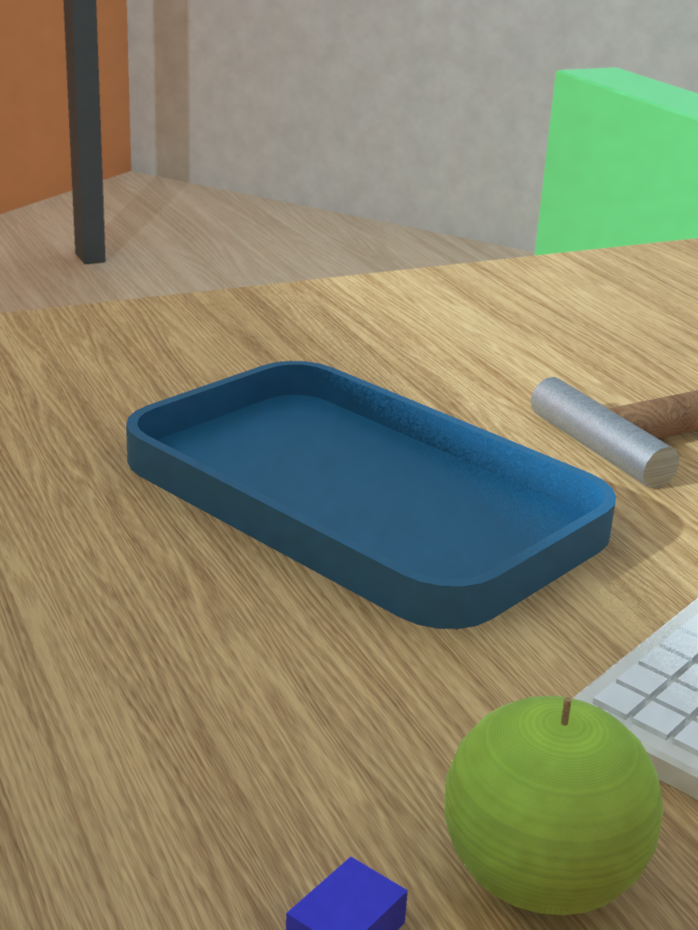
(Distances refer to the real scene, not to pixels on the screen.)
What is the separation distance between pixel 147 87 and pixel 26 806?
3.97 metres

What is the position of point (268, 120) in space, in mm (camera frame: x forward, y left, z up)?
(4048, 246, 1054)

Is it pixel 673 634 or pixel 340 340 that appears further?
pixel 340 340

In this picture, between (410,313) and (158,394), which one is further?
(410,313)

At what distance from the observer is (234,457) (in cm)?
77.4

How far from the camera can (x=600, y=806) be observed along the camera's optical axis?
0.44 meters

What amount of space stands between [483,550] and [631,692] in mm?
147

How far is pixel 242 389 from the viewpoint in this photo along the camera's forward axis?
830mm

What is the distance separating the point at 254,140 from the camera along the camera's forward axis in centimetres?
409.8

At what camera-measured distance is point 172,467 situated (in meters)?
0.73

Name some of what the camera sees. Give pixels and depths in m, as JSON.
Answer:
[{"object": "hammer", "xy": [621, 428], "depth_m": 0.783}]

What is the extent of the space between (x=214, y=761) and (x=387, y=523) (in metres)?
0.21

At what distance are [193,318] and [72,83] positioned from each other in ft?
8.38

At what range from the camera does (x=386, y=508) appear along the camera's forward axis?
728 mm

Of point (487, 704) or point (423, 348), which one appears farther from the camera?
point (423, 348)

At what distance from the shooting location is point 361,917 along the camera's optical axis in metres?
0.45

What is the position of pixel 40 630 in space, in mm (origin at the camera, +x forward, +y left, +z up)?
(613, 143, -77)

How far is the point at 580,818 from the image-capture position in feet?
1.42
